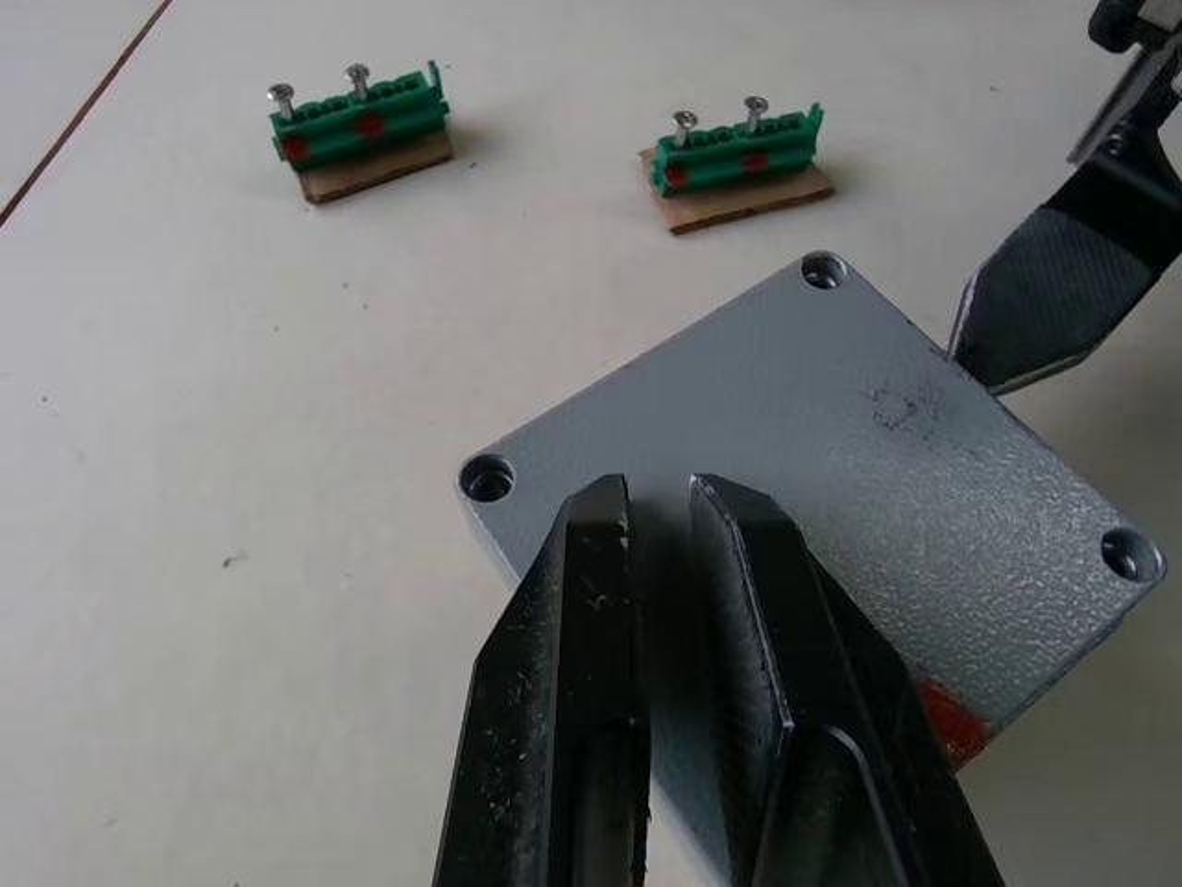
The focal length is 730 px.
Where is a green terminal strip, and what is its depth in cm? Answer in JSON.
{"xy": [721, 156], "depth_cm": 19.8}
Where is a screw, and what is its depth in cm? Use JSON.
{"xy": [281, 93], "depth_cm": 18.5}
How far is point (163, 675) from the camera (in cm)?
14.6
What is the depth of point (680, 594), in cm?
9.9
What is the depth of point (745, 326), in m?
0.121
